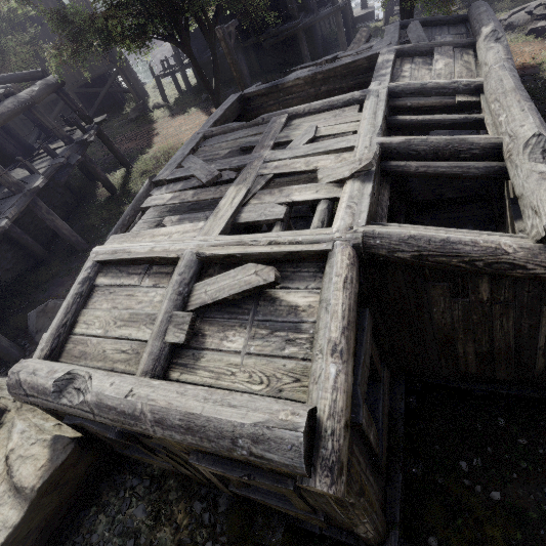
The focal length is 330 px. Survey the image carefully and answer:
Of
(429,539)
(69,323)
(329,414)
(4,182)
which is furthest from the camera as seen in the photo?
(4,182)

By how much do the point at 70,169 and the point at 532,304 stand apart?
594 inches

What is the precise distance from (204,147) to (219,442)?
696 cm

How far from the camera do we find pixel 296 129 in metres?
6.70

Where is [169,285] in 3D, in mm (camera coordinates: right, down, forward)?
(-1455, 161, 4645)

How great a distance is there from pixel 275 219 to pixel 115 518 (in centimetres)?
571

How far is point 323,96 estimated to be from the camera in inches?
358

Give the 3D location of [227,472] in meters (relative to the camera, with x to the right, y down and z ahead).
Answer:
(-0.48, 2.12, 3.66)

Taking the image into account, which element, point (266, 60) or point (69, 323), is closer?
point (69, 323)

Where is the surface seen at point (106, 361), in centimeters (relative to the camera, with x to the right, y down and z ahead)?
(-230, 120, 463)

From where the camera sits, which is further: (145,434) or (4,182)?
(4,182)

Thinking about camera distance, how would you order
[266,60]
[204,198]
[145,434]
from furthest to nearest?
[266,60], [204,198], [145,434]

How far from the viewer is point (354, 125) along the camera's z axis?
237 inches

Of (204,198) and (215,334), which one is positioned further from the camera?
(204,198)

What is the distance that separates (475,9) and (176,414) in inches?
432

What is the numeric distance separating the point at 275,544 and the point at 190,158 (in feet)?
24.2

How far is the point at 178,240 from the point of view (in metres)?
5.16

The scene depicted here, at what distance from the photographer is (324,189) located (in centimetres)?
492

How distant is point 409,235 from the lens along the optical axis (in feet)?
12.3

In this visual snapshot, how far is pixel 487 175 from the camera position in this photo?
4.64 meters

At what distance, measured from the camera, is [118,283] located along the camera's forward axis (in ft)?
17.7

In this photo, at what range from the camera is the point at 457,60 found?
22.5 feet

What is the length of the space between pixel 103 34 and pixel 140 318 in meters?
15.7
